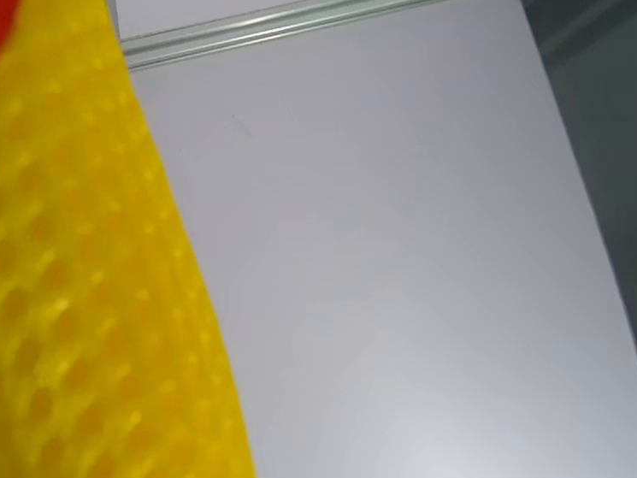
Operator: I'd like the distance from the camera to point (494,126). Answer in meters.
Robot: approximately 0.854 m
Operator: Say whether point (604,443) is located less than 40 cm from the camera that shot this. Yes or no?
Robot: no
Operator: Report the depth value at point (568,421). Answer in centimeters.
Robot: approximately 81.6 cm
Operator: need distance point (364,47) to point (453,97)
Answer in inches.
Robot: approximately 5.2 in
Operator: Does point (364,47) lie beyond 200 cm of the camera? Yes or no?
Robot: no
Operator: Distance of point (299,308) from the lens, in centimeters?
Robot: approximately 75.4 cm
